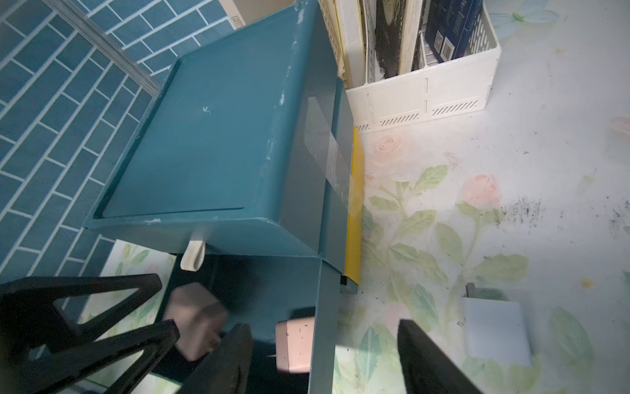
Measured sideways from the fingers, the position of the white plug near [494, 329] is 17.2 centimeters to the right.
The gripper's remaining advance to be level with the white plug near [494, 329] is 8.0 centimeters.
